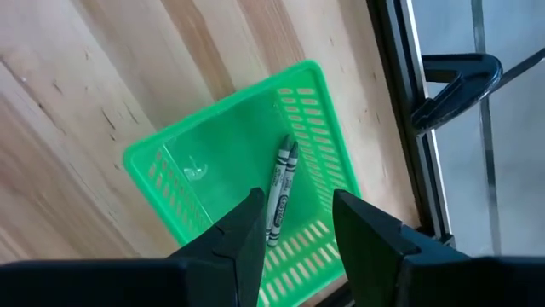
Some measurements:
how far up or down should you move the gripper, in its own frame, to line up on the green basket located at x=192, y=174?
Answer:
Down by 0.028 m
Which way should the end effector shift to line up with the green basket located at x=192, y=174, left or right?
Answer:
Left
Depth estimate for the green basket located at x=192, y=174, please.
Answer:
0.199 m
